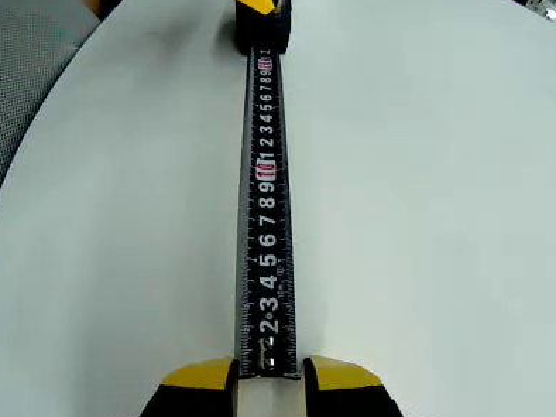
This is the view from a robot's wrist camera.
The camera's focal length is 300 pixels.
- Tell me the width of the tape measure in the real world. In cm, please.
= 2.4
